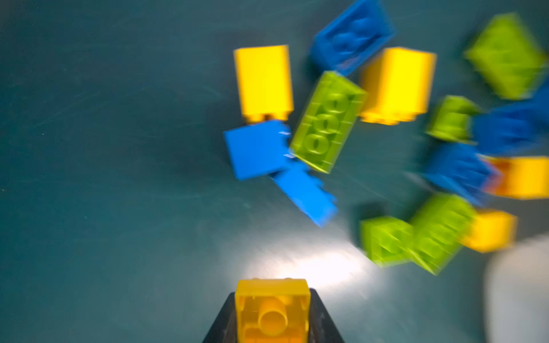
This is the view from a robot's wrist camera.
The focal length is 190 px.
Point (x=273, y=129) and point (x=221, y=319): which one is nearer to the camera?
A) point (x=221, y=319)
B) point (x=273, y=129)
A
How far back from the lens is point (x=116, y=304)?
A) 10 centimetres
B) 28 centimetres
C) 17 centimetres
C
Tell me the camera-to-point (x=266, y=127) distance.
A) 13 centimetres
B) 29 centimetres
A
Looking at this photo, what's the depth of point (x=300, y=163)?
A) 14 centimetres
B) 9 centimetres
A
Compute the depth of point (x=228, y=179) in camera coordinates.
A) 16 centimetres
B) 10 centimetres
A
